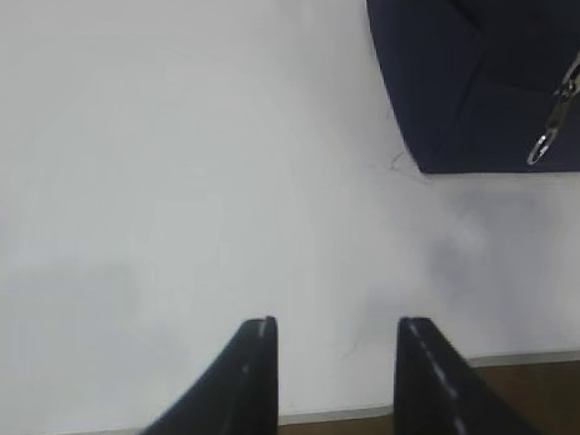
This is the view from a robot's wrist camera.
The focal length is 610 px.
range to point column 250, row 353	0.10 meters
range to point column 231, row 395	0.09 meters
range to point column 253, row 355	0.10 meters
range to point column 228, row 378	0.09 meters
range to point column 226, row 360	0.10 meters
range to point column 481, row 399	0.09 meters
